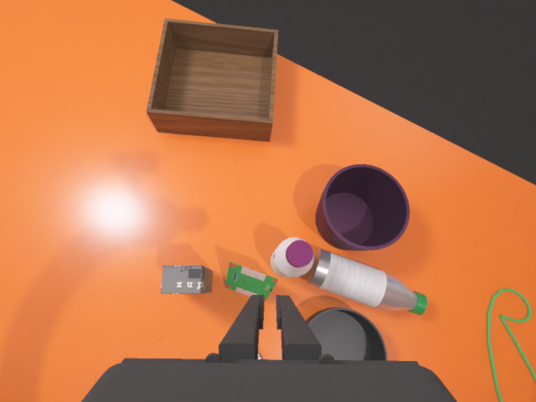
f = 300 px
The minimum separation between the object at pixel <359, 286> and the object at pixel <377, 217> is 11 mm.
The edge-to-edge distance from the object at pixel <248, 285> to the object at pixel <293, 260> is 11 mm.
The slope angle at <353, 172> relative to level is 84°.
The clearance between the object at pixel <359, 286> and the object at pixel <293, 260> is 12 mm.
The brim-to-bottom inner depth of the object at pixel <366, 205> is 84 mm.
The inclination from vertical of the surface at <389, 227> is 7°.
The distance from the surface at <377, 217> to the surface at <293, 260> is 196 mm.
